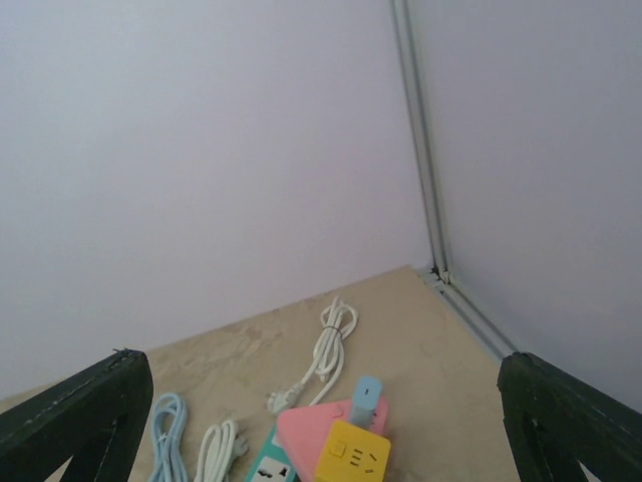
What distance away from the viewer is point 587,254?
15.59 inches

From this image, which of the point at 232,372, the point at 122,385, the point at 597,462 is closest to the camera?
the point at 597,462

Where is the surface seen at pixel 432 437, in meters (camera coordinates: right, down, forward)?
(0.129, 0.229, 0.451)

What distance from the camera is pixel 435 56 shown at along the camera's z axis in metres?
0.568

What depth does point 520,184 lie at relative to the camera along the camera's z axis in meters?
0.470

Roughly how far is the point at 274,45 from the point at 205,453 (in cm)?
57.9

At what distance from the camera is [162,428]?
0.560 metres

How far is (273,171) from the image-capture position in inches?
26.55

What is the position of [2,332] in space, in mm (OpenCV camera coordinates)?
(-573, 169, 698)

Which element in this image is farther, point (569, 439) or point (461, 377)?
point (461, 377)

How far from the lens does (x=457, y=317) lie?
62.5 centimetres

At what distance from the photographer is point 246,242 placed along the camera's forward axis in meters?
0.717

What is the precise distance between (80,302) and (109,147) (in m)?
0.293

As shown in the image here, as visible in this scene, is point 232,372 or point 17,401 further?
point 17,401

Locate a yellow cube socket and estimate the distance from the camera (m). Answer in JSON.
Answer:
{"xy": [353, 458], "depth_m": 0.357}

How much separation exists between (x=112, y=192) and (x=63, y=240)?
0.122m

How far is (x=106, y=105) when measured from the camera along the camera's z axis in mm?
589

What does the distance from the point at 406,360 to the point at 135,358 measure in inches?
20.72
